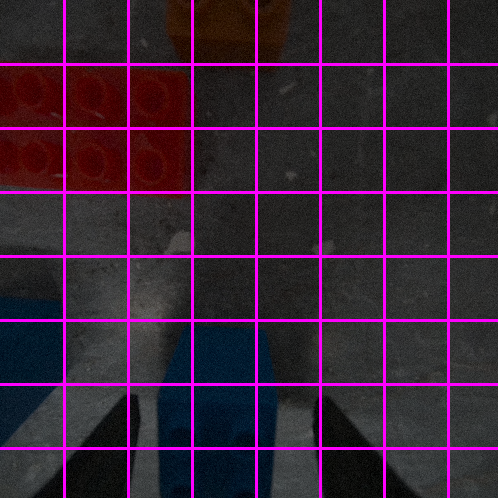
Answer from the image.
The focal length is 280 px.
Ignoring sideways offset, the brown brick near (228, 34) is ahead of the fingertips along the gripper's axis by 2.5 centimeters.
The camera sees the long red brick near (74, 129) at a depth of 8.3 centimeters.
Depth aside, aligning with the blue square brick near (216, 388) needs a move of 0.4 centimeters left and 2.3 centimeters up.
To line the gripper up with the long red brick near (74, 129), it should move 4.7 centimeters left and 8.0 centimeters up.
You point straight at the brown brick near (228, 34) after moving 0.1 centimeters left and 10.2 centimeters up.
